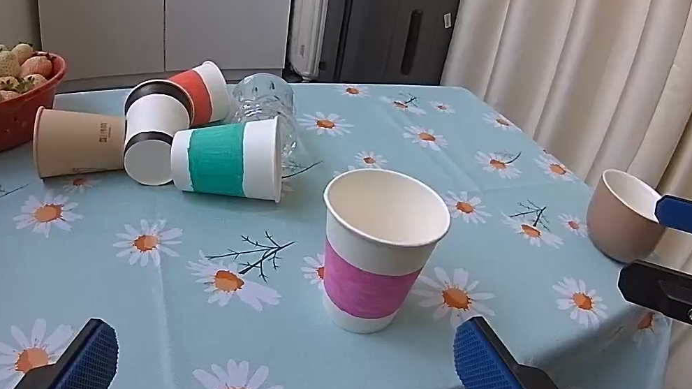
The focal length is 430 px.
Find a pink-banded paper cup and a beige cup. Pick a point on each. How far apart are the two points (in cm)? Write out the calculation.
Pink-banded paper cup: at (385, 221), depth ≈ 27.9 cm
Beige cup: at (626, 230), depth ≈ 33.5 cm
Difference in the image plane ≈ 27.4 cm
Depth difference = 33.5 − 27.9 = 5.6 cm
Straight-line distance = √(difference in the image plane² + depth difference²) = √(27.4² + 5.6²) = 28.0 cm
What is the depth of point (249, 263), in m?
0.328
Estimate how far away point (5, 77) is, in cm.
40.5
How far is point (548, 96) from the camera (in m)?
1.006
